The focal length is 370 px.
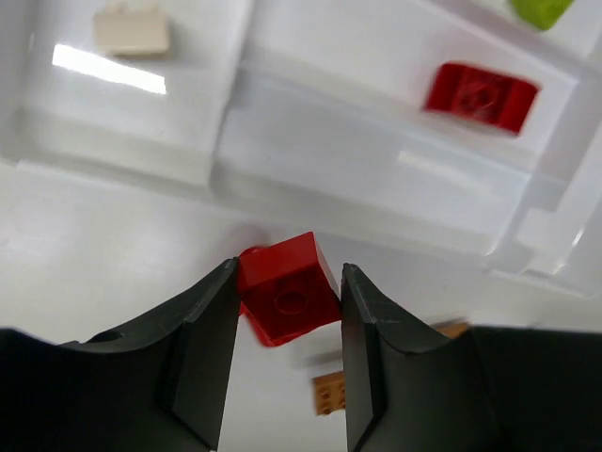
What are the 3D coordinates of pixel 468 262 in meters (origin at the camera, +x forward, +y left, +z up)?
(0.329, -0.150, -0.029)

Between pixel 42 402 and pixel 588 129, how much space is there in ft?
1.160

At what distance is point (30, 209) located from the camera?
0.731 ft

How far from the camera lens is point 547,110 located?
11.59 inches

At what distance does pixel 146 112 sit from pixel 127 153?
0.027 meters

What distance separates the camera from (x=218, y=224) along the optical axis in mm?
257

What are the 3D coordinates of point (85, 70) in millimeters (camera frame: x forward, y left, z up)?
(205, 121, 89)

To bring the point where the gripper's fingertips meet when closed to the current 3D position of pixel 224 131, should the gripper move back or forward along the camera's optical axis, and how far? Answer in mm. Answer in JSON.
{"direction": "forward", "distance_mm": 85}

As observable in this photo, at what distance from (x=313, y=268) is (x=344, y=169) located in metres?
0.149

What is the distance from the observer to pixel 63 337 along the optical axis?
25.5 centimetres

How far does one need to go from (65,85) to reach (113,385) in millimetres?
212

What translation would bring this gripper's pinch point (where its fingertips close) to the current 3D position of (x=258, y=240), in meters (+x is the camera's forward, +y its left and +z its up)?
(0.120, 0.025, 0.009)

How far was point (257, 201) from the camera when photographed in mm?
256

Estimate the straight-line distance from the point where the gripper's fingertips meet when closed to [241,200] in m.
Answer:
0.117

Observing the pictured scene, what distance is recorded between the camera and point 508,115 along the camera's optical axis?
0.227 metres

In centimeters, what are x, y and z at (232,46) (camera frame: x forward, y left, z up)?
(22.0, 4.1, 10.9)

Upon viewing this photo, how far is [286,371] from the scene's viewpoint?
318mm

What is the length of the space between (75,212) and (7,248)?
47 mm

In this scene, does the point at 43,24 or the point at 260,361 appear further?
the point at 260,361

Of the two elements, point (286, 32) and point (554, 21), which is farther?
point (554, 21)

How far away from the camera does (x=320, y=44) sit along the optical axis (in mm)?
232

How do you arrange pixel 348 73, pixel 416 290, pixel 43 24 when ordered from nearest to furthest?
pixel 43 24
pixel 348 73
pixel 416 290

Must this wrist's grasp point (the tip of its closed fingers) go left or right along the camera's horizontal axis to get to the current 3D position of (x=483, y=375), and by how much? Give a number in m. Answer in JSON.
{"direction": "right", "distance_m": 0.024}

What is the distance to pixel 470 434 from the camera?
3.9 centimetres

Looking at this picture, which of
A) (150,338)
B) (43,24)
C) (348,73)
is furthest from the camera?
(348,73)

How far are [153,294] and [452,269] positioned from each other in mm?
249

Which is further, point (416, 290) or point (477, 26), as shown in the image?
point (416, 290)
